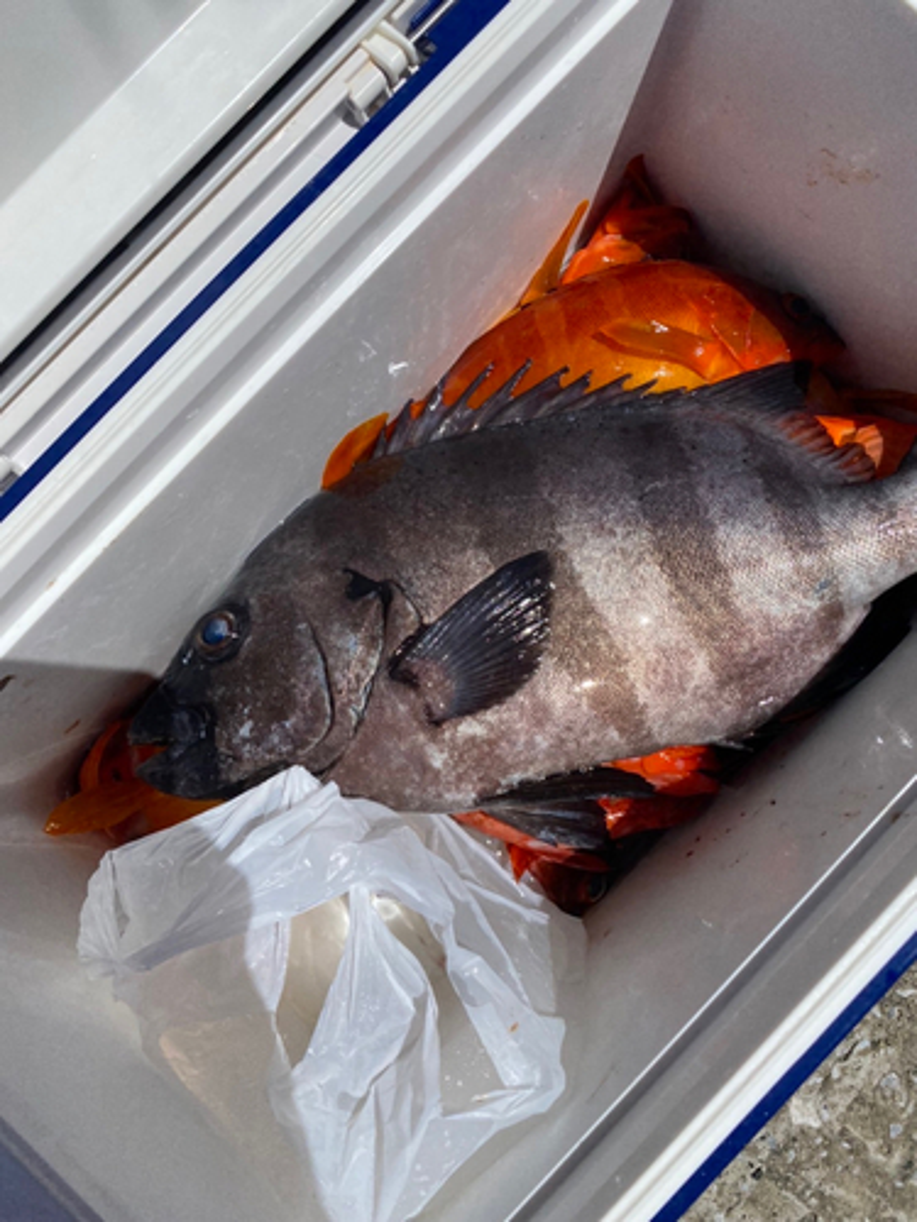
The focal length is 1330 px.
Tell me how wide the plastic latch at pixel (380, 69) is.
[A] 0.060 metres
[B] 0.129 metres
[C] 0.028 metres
C
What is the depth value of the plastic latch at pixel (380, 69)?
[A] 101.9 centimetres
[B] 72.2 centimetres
B
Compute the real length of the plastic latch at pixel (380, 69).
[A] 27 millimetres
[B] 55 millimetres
B
